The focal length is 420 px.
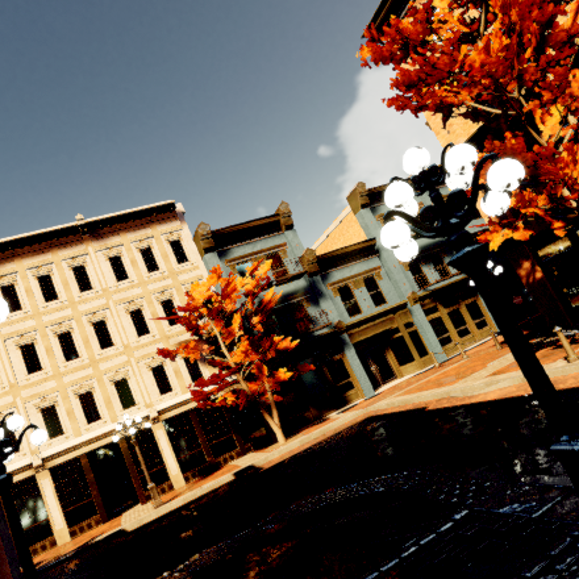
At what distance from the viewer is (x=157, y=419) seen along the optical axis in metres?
18.1

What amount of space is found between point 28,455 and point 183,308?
29.8ft

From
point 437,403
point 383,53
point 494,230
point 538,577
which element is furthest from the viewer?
point 437,403

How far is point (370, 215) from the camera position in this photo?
2648 centimetres

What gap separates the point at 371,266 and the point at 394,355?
17.5ft

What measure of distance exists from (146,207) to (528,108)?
1684 cm

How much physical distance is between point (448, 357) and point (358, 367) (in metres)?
5.91

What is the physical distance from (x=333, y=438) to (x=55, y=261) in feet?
49.5

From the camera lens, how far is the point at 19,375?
17.1 meters

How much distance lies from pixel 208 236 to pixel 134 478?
1202cm

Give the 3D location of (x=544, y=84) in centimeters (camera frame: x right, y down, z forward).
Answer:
(512, -412, 956)

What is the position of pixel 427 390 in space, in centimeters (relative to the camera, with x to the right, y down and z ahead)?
(510, 384, 1620)

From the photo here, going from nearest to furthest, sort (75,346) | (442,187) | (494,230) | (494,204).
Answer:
(494,204), (494,230), (75,346), (442,187)

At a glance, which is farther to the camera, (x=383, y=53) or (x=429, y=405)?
(x=429, y=405)

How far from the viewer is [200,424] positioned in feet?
62.6

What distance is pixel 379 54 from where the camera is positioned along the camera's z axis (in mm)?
12642

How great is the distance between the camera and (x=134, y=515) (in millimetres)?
15139

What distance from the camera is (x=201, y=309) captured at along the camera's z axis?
18451 mm

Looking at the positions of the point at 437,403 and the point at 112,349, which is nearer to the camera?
the point at 437,403

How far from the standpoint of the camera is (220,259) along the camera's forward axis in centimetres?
2213

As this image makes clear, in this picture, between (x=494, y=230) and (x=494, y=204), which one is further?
(x=494, y=230)

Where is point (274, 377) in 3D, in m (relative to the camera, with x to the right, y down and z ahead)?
(-0.69, 3.77, 17.72)

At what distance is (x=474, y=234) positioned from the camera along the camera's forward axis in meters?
29.0
